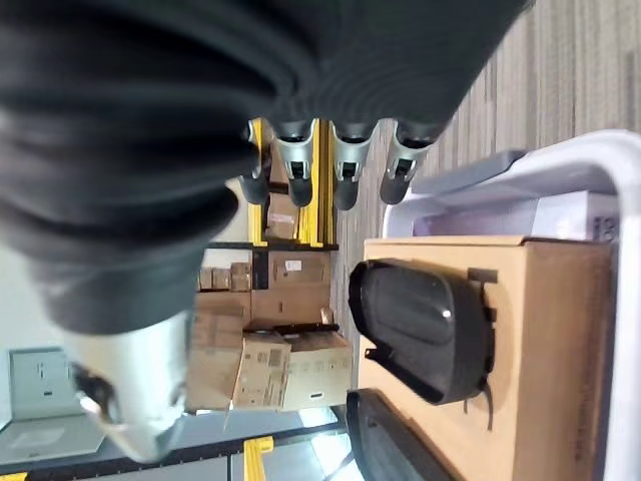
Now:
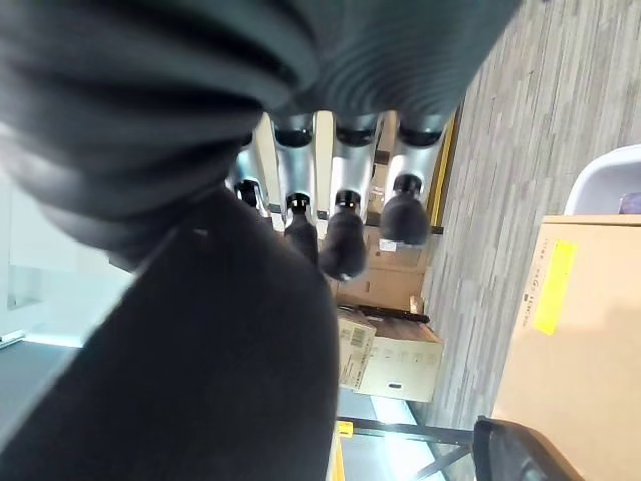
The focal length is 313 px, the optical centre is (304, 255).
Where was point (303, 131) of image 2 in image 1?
on the gripper
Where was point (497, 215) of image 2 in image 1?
[374, 231]
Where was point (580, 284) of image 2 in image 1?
hidden
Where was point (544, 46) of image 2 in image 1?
hidden
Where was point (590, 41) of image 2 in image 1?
hidden
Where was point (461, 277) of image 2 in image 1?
hidden
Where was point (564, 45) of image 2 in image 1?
hidden
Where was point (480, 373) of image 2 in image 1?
hidden
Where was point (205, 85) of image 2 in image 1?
on the gripper
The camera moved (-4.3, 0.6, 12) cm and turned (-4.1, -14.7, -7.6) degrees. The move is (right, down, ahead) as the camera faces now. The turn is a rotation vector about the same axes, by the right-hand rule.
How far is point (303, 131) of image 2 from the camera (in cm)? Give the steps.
Match in image 1: it moves with the camera, so can't triangulate
Depth by eye ≈ 10.4 cm
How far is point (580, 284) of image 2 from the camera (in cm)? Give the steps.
Match in image 1: hidden, so can't triangulate
Depth by eye ≈ 32.7 cm
